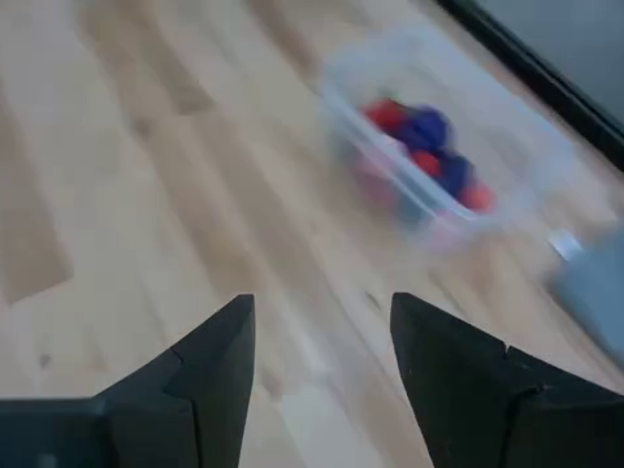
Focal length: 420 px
depth of the point at column 190, row 354:
3in
the point at column 259, row 336 z-depth:
12in
estimated depth of the point at column 133, row 190:
14in
the point at column 259, row 336–the point at column 190, row 354 distance:
9in
the point at column 319, row 351 depth estimate:
12in
range to the point at column 377, row 300:
13in
extra camera distance the point at column 576, row 368 compared to the point at column 107, row 404:
11in
